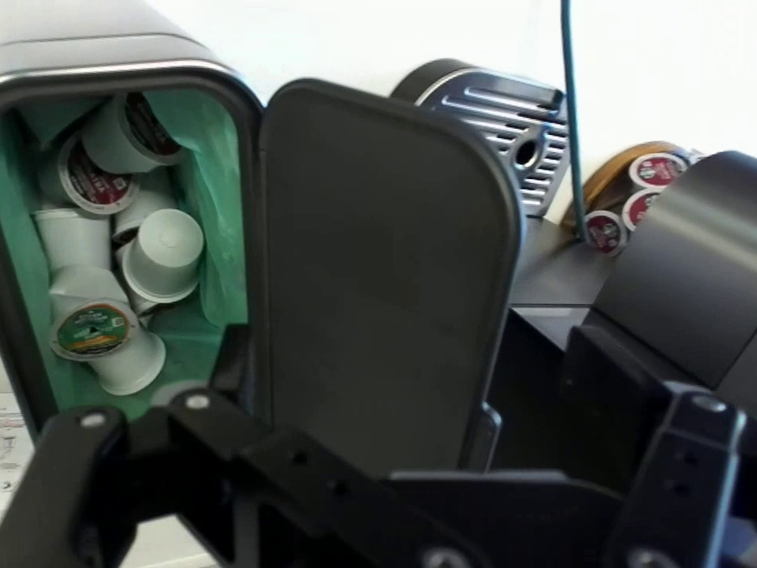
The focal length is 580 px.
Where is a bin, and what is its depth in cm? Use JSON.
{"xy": [366, 293], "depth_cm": 21.6}
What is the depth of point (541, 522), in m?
0.087
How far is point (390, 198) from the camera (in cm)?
19.0
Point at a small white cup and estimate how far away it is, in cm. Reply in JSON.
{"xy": [75, 231], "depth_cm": 35.3}
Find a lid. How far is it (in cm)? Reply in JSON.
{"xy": [390, 237], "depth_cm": 19.7}
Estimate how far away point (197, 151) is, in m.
0.275
